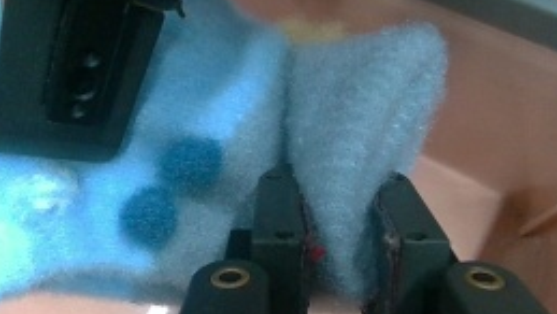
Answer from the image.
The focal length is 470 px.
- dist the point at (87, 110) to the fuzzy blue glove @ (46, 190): 0.019 m
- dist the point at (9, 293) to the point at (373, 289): 0.074 m
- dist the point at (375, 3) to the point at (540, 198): 0.089 m
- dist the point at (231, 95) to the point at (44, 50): 0.037 m
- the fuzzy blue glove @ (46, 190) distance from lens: 0.091 m
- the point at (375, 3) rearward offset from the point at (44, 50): 0.039 m
